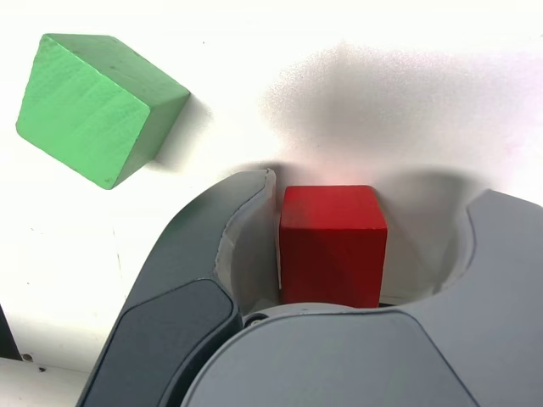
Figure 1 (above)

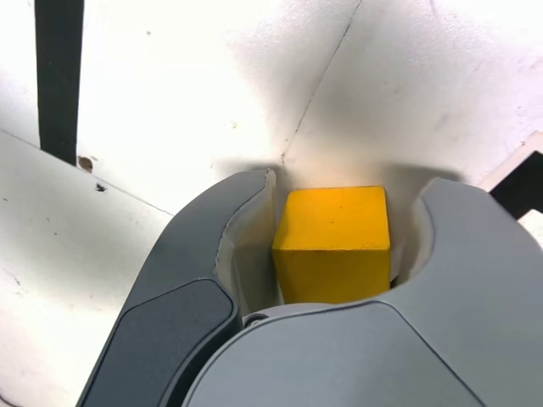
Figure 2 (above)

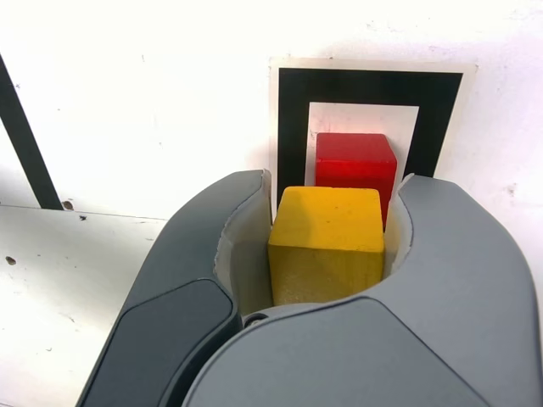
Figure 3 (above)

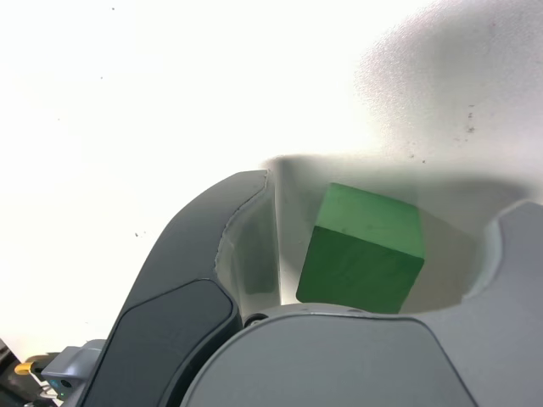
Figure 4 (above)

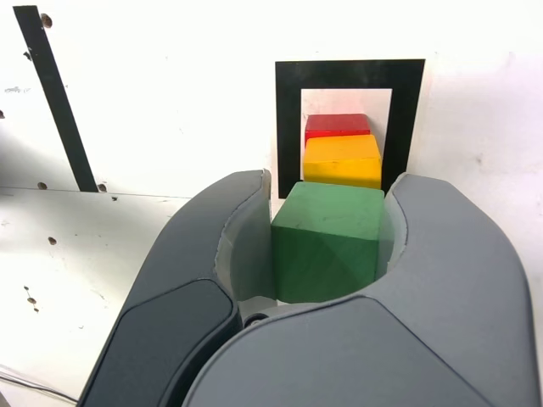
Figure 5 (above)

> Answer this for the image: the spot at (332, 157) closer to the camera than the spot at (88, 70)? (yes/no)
yes
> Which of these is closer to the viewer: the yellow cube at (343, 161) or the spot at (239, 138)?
the yellow cube at (343, 161)
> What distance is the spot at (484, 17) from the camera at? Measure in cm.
19.6 cm
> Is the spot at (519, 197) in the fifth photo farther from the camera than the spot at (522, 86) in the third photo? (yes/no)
yes
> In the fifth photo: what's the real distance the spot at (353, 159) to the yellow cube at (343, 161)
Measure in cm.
0.5 cm
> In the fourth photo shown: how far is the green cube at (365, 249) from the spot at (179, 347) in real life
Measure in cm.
7.6 cm
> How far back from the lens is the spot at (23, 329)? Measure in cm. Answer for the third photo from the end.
35.9 cm
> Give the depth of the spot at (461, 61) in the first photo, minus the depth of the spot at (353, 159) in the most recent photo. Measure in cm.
-4.1 cm
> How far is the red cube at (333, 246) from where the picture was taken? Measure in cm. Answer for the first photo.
12.1 cm
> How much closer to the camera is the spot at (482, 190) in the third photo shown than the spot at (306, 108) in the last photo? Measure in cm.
3.2 cm
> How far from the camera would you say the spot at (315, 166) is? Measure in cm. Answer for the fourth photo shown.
15.4 cm
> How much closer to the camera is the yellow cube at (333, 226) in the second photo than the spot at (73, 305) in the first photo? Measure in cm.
9.6 cm
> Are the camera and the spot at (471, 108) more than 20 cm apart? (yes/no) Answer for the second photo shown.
no
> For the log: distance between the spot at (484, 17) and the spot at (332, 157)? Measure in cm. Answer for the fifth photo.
13.0 cm
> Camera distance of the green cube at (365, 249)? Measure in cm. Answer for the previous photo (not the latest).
11.8 cm
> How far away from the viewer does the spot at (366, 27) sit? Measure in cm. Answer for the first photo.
12.7 cm
